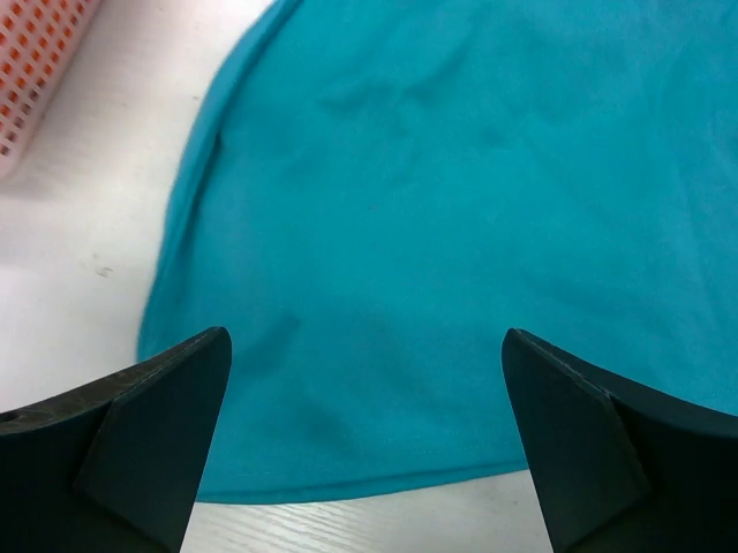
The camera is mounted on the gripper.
the surface at (179, 294) depth (from camera) (m): 0.260
the surface at (447, 338) depth (from camera) (m): 0.239
the surface at (486, 176) depth (from camera) (m): 0.261
the surface at (322, 521) depth (from camera) (m): 0.223
